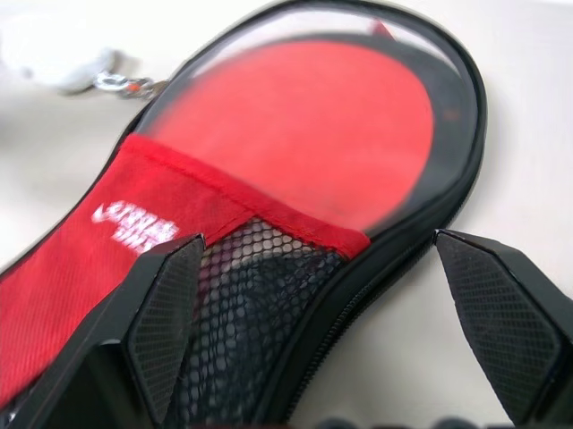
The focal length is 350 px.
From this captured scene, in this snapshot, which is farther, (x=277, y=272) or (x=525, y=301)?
(x=277, y=272)

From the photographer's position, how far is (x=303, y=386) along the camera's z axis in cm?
11.5

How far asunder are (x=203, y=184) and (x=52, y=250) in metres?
0.062

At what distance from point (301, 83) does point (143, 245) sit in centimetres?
12.8

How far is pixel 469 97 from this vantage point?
0.181 metres

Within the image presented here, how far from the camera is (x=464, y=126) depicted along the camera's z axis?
17.0 centimetres

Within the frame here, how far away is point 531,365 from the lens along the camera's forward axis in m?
0.063

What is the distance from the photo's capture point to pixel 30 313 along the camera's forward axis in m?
0.116

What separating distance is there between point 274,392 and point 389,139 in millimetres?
122

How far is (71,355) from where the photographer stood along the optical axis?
0.056 metres

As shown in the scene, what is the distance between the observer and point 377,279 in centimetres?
13.3

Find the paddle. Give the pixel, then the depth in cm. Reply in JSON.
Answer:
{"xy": [340, 125], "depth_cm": 17.8}

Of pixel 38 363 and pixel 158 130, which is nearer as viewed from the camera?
pixel 38 363

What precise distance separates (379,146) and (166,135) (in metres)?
0.103

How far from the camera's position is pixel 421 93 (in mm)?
188

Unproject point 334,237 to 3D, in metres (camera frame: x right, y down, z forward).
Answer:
(0.020, 0.009, 0.132)

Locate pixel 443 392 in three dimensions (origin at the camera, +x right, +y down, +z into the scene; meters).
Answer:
(0.052, 0.058, 0.113)

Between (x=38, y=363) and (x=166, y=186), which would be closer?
(x=38, y=363)
